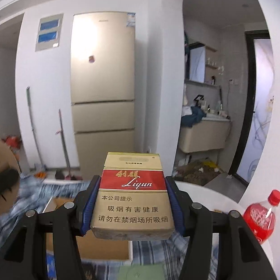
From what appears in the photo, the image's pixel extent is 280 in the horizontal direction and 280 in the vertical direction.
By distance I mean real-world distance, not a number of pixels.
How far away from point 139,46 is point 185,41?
1.809ft

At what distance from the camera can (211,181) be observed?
1638 millimetres

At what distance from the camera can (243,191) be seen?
53.74 inches

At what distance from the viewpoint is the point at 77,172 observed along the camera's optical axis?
1657mm

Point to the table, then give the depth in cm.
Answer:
[210,193], 45.2 cm

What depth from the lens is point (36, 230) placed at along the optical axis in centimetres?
4.7

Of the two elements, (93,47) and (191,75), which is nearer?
(93,47)

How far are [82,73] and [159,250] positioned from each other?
1.133 m

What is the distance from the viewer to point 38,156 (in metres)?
1.503

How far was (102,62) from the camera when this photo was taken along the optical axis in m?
0.917

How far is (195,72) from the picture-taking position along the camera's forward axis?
5.691ft

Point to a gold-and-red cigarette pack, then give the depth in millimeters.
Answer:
(133, 195), 95 millimeters

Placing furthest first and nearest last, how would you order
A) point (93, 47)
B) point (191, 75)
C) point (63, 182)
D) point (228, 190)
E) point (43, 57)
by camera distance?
point (191, 75) > point (228, 190) > point (43, 57) > point (93, 47) > point (63, 182)

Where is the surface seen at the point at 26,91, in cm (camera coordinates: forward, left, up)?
(117.7, 135.9, 60.2)

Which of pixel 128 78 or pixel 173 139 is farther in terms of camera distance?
pixel 173 139

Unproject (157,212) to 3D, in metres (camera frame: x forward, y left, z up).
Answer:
(0.084, -0.012, -0.049)

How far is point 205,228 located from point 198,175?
6.321 feet

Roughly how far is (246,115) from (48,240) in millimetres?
2112

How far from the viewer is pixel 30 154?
1.465 m
